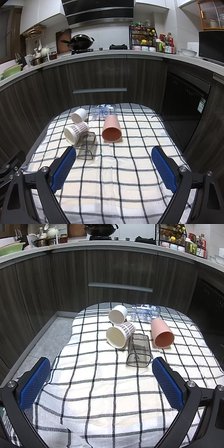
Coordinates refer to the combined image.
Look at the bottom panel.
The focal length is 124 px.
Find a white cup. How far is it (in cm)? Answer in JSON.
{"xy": [117, 314], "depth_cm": 47.7}
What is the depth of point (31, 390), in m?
0.07
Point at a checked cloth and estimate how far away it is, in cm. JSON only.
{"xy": [102, 387], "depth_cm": 28.2}
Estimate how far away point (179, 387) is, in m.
0.06
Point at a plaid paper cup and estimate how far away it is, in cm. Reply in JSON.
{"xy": [119, 334], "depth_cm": 37.1}
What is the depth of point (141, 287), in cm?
102.8
